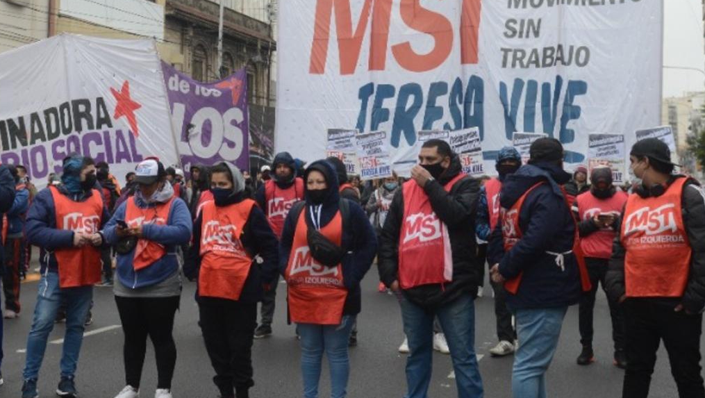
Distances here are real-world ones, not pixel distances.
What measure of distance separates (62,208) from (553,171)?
3663 mm

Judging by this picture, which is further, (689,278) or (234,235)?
(234,235)

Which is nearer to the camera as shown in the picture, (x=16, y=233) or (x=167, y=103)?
(x=167, y=103)

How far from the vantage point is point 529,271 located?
5402 millimetres

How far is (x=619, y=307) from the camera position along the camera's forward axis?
5.87 meters

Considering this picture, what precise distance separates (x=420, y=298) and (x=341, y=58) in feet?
16.1

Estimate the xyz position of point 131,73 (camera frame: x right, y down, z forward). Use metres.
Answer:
(-2.36, -1.33, 8.98)

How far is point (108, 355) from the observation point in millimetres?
8268

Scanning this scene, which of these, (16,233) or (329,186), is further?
(16,233)

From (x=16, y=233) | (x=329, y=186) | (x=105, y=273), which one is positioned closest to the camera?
(x=329, y=186)

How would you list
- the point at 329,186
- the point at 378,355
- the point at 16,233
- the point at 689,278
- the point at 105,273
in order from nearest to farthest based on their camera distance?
the point at 689,278
the point at 329,186
the point at 378,355
the point at 16,233
the point at 105,273

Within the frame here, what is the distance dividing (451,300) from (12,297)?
7.20m

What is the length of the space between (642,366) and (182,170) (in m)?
9.72

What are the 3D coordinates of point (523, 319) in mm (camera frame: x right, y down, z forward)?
(1061, 745, 5477)

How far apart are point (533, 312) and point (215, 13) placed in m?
35.0

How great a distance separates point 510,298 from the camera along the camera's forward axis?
5545 mm

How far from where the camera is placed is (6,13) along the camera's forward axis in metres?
24.8

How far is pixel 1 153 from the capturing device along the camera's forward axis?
9.28 m

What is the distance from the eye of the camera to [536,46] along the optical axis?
9.30 meters

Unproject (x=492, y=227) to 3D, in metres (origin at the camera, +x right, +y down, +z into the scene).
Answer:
(1.36, 0.27, 8.51)

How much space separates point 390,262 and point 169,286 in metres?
1.69

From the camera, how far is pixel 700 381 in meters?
5.17

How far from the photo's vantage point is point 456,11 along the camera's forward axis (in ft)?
31.3
